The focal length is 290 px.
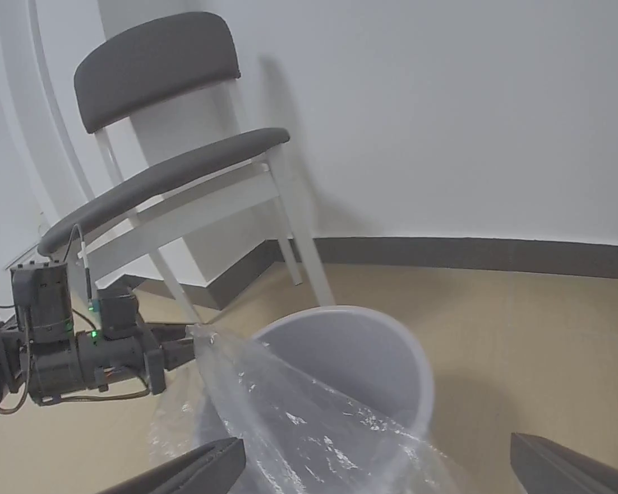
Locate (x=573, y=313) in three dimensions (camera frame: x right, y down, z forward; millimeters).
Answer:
(538, 120, 424)

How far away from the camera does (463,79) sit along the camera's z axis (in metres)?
0.504

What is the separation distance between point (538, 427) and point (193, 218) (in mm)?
586

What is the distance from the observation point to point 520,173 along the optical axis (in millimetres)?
514

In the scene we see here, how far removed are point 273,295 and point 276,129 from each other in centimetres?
58.2

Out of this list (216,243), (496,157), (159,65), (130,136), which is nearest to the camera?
(496,157)

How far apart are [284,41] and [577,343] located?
94.5cm

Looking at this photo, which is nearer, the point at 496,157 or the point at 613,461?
the point at 613,461

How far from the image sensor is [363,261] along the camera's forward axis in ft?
2.844

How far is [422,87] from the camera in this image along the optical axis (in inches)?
22.10

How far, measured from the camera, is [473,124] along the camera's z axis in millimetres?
532

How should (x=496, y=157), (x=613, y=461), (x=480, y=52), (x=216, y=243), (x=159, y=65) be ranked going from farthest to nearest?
(x=216, y=243), (x=159, y=65), (x=496, y=157), (x=480, y=52), (x=613, y=461)

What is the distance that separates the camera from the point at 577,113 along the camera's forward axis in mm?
393

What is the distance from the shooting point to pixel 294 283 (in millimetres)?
904

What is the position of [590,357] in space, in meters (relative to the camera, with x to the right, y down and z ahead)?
(0.490, 0.179, 0.330)

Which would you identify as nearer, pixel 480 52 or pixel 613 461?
pixel 613 461

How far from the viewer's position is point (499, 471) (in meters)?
0.257

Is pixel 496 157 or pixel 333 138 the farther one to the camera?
pixel 333 138

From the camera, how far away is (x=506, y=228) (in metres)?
0.582

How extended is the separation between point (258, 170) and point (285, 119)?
1.454 ft

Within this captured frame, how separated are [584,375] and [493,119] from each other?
526 millimetres

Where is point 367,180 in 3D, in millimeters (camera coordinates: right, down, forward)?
(147, -174, 741)

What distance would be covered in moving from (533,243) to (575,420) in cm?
42.0
